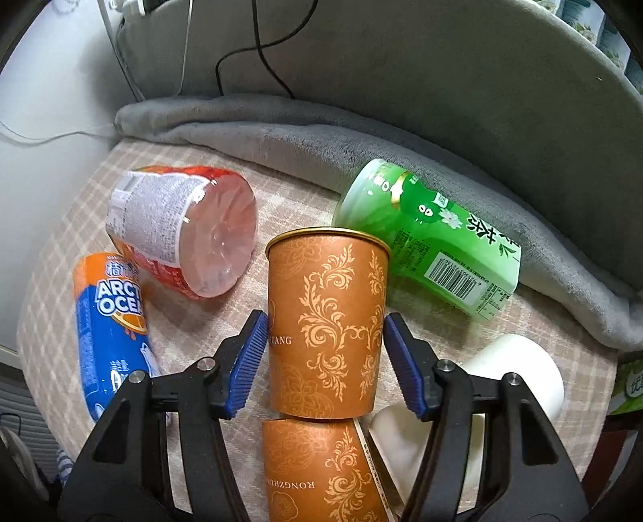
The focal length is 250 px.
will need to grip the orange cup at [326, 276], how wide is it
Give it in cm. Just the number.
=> 5.2
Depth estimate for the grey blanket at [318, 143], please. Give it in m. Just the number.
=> 0.181
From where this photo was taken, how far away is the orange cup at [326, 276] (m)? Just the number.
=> 0.102
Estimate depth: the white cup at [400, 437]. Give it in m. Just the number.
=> 0.084
